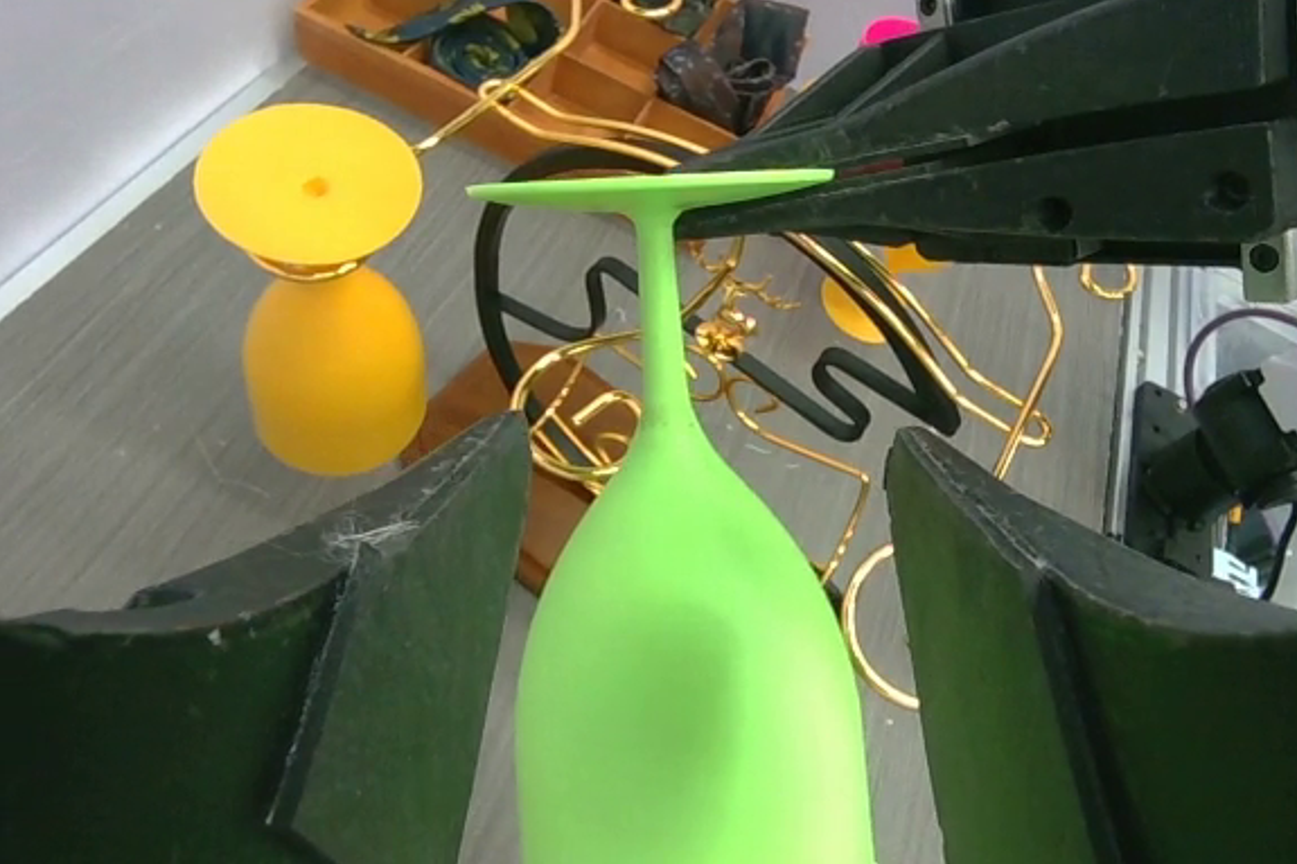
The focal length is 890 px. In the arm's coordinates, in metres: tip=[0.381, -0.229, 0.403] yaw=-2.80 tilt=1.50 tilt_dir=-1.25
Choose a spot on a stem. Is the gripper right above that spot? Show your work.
Stem: at (668, 411)
Spot straight below the gripper: (656, 517)
Offset right in the picture ~ 0.000 m
Offset up in the picture ~ 0.022 m
Picture right, in the arm's axes = (cos(yaw), sin(yaw)) = (cos(-2.80), sin(-2.80)) = (-0.942, -0.335)
Picture up, in the arm's axes = (-sin(yaw), cos(yaw)) = (0.335, -0.942)
Move = offset right * picture right + offset up * picture up = 0.000 * (-0.942, -0.335) + 0.022 * (0.335, -0.942) = (0.007, -0.021) m
Goal = tip + move = (0.381, -0.229) + (0.007, -0.021) = (0.388, -0.250) m
Length of the move = sqrt(0.007**2 + (-0.021)**2) = 0.022 m
Lined up (within 0.02 m)? 0.022 >= 0.02, so no
